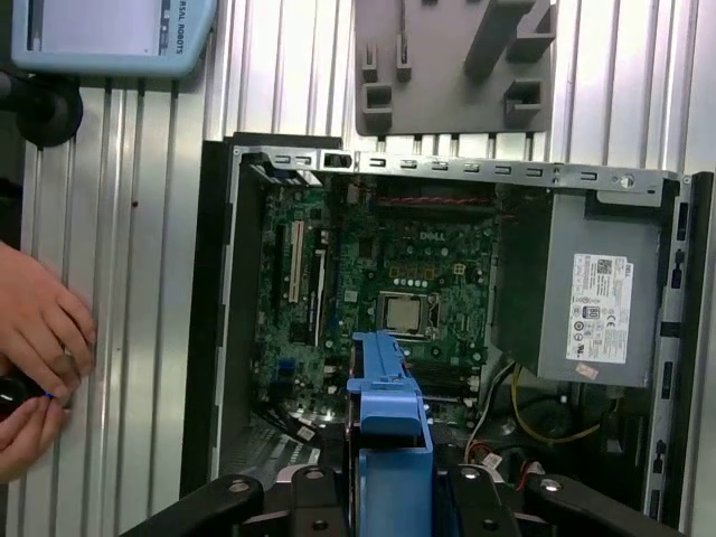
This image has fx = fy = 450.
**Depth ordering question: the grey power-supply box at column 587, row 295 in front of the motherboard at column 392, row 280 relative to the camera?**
yes

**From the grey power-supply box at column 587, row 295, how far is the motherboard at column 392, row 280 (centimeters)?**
20.0 centimeters

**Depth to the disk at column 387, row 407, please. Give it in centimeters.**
14.0 centimeters

